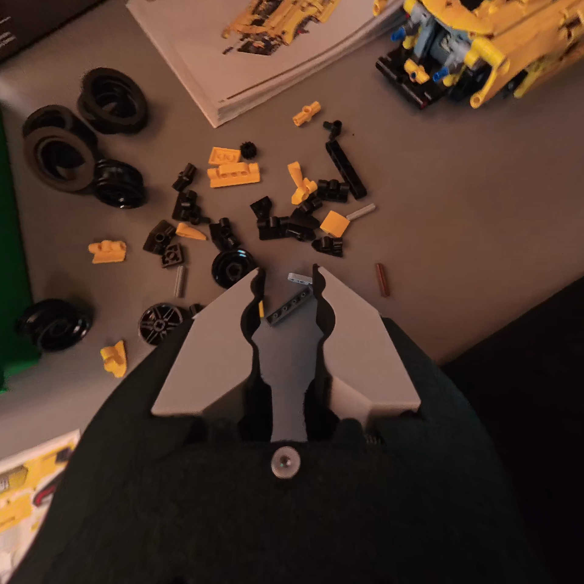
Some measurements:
From where the camera is, is the spot at pixel (506,438) the more distant one compared to the spot at pixel (201,401)? Yes or no? -> yes
Could you estimate how far the spot at pixel (41,240) is from the camera? Roughly is fine. Tell me briefly. -> I'd estimate 20cm.
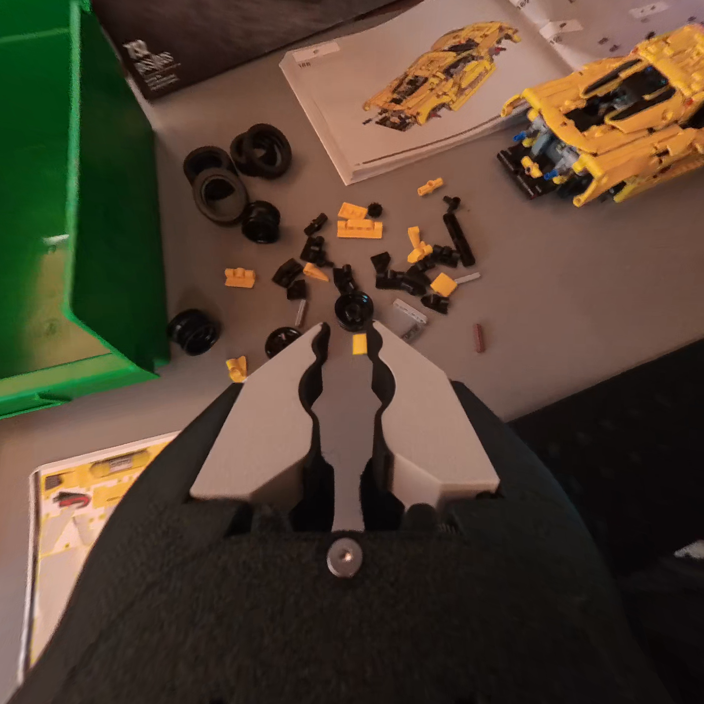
From where the camera is, is the spot at pixel (674,414) the more distant one compared to the spot at pixel (652,244)? Yes or no? -> no
Could you estimate how far the spot at pixel (253,334) is from the camera? Roughly is fine. Tell me briefly. -> I'd estimate 24cm.
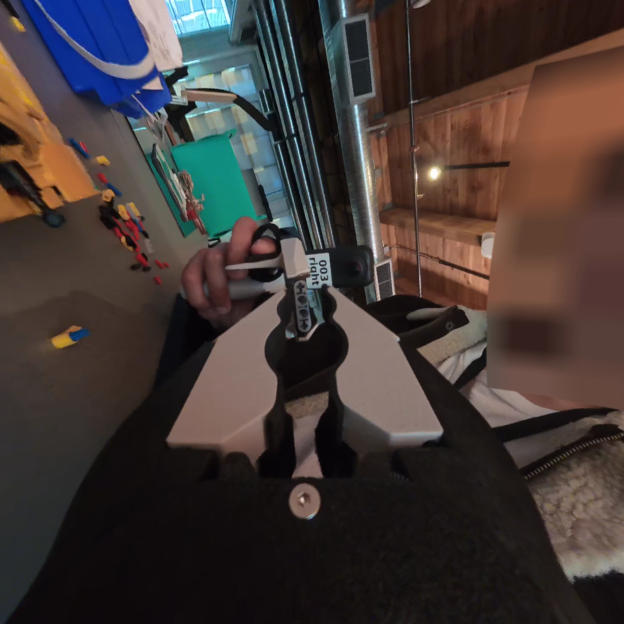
From where the camera is, is the spot at pixel (406,125) the more distant one compared to the spot at pixel (397,619)? Yes or no? -> yes
Could you estimate how far the spot at pixel (161,490) is from the camera? Roughly is fine. Tell me briefly. -> I'd estimate 5cm.
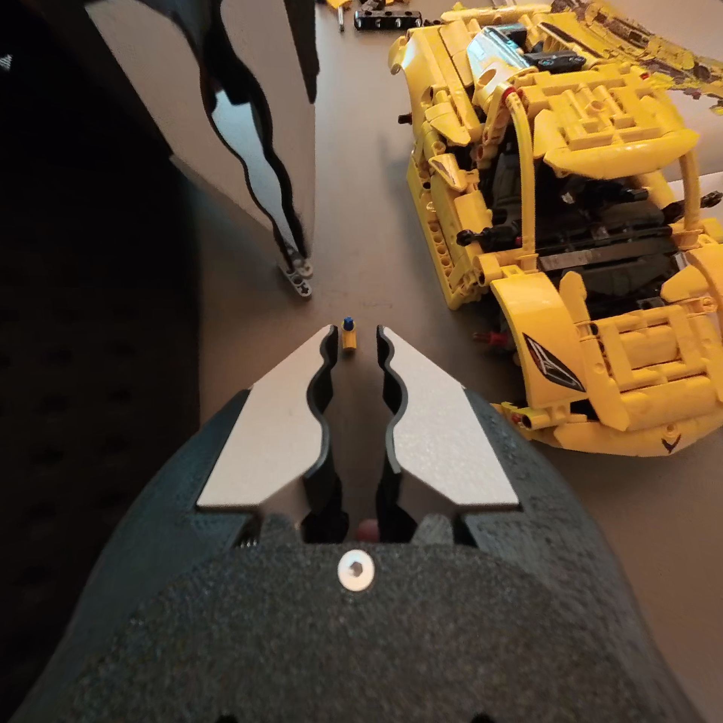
From where the camera is, is the spot at pixel (31,71) the more distant one compared to the spot at pixel (11,355)? Yes or no? -> yes
Could you estimate how far the spot at pixel (18,588) is from the camera? Roughly is fine. Tell me briefly. -> I'd estimate 11cm.
